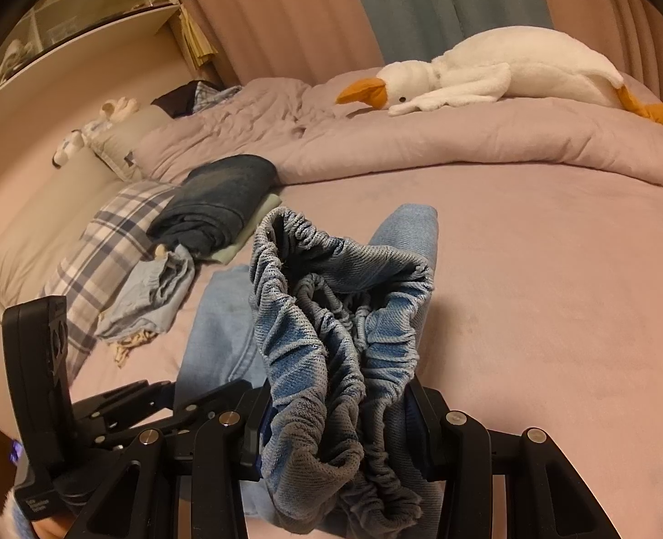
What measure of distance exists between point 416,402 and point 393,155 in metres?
0.464

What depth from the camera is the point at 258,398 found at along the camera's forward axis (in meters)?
0.089

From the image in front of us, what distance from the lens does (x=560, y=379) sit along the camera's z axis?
0.147 m

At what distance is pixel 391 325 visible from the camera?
0.103 m

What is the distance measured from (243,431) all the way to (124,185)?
116.7cm

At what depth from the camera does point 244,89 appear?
1.087 metres

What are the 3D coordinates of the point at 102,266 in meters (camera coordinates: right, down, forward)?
(-0.524, -0.018, 0.488)

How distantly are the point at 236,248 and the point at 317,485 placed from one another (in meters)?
0.451

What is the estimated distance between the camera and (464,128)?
0.393 m

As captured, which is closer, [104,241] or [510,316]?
[510,316]

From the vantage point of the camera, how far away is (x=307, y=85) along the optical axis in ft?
3.676

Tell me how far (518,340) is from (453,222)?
17.4 centimetres

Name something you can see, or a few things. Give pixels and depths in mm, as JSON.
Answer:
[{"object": "gathered waistband", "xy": [339, 327], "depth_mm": 99}, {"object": "plaid pillow", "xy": [101, 259], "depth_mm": 491}]

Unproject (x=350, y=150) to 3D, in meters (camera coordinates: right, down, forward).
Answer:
(0.034, -0.224, 0.499)

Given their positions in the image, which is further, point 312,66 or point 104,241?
point 312,66

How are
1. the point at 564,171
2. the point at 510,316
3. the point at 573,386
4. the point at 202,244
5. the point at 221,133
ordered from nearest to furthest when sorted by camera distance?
the point at 573,386
the point at 510,316
the point at 564,171
the point at 202,244
the point at 221,133

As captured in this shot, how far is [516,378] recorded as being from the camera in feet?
0.548

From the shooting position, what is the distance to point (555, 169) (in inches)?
12.48
